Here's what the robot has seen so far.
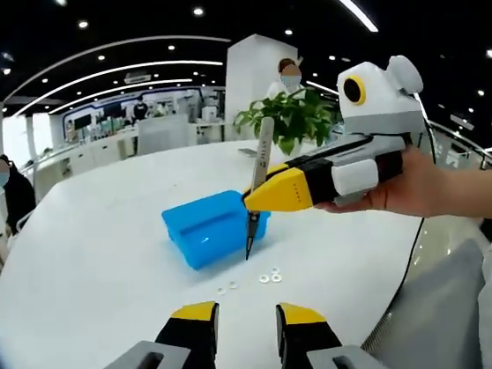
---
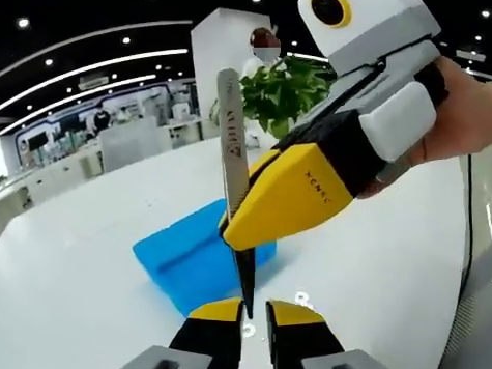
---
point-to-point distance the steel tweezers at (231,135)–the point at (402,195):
17.6in
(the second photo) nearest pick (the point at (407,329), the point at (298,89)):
the point at (407,329)
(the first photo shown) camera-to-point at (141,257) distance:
10.7in
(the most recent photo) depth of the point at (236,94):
3.4in
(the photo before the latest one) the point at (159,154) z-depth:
37.2in
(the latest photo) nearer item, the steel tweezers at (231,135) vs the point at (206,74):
the steel tweezers at (231,135)
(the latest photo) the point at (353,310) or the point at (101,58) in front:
the point at (353,310)
